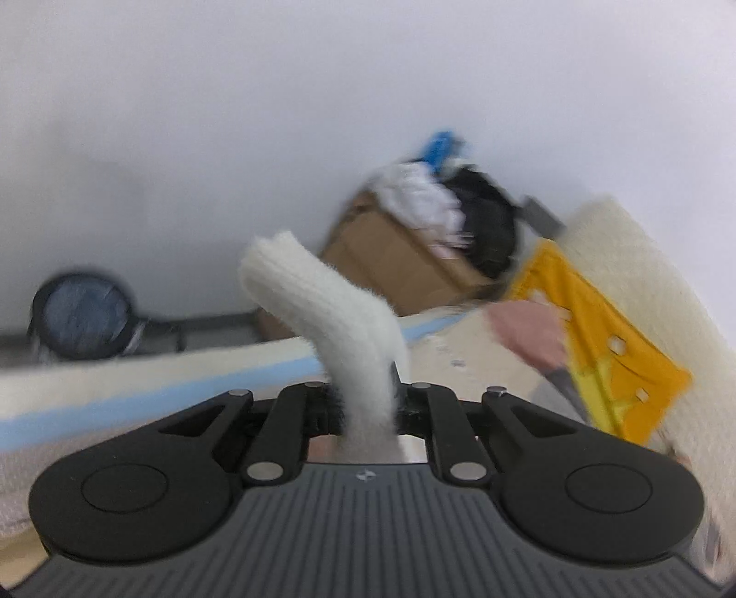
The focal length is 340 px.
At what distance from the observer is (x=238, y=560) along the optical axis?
3.8cm

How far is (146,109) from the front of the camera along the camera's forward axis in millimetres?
461

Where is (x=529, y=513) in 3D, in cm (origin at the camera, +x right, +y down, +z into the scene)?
(2.8, 3.8, 4.6)

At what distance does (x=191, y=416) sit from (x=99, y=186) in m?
0.664

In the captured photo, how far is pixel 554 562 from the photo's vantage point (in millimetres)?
35

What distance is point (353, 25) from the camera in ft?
1.870

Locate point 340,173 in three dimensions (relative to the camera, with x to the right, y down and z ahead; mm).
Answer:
(-72, -317, 895)

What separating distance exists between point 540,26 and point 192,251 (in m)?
1.233

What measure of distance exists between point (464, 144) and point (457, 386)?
92.3 centimetres

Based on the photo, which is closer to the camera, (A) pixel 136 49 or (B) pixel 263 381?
(B) pixel 263 381

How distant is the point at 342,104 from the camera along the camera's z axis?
72.4cm

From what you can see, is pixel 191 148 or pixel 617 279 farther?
pixel 617 279

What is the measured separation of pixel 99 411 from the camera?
0.185m

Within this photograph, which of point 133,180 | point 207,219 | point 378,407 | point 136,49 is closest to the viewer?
point 378,407

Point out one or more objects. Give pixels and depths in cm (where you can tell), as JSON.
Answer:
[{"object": "cardboard box", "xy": [400, 262], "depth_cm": 92.2}, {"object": "round dark fan", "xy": [81, 318]}]

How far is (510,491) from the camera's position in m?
0.053

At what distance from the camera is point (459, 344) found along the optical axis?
1.812 ft

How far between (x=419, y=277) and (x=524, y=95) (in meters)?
0.823
